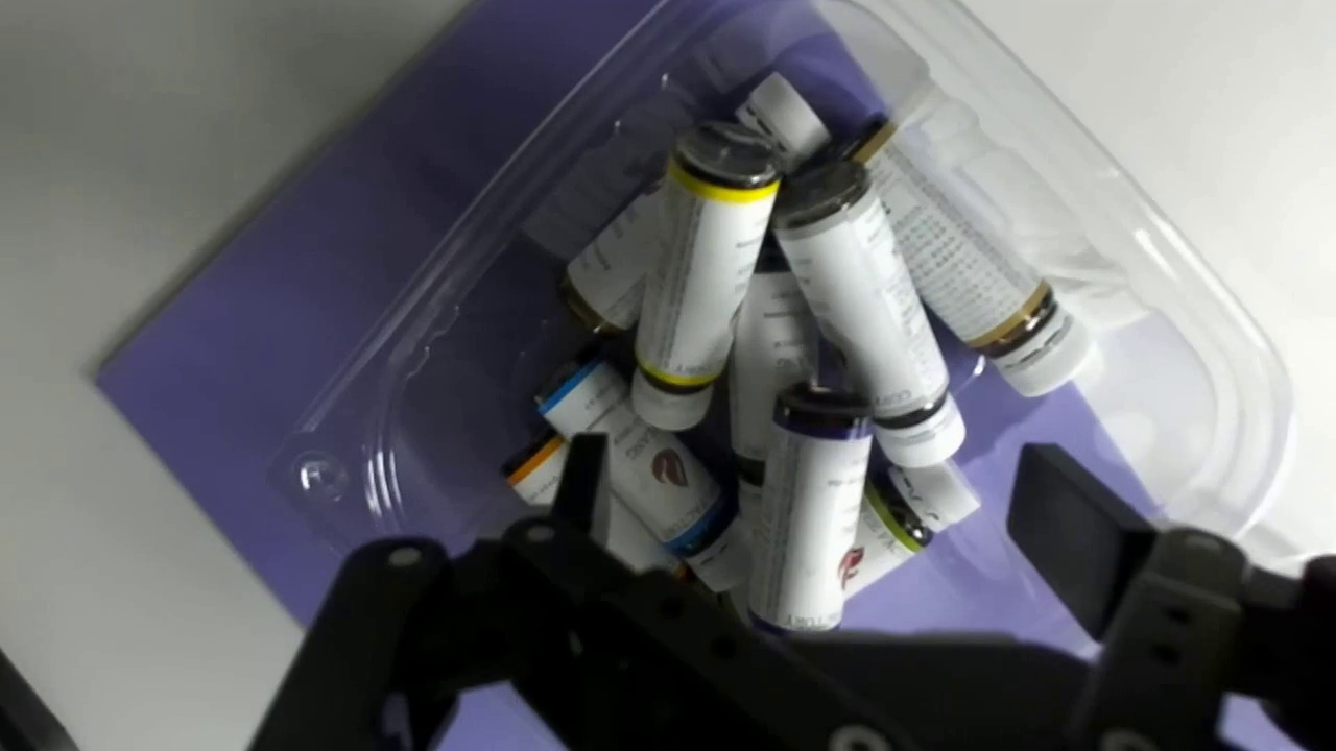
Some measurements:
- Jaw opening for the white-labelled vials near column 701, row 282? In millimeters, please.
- Side to side, the width of the white-labelled vials near column 701, row 282 is about 22 millimeters.
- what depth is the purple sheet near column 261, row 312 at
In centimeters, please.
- The purple sheet near column 261, row 312 lies at roughly 24.4 centimeters from the camera.
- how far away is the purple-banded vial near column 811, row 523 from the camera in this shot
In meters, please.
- In this image, the depth of the purple-banded vial near column 811, row 523 is roughly 0.179 meters.
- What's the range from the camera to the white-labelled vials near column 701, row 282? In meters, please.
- The camera is separated from the white-labelled vials near column 701, row 282 by 0.169 meters.
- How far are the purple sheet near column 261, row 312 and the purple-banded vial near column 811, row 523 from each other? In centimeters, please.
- Going straight from the purple sheet near column 261, row 312 to the purple-banded vial near column 811, row 523 covers 18.4 centimeters.
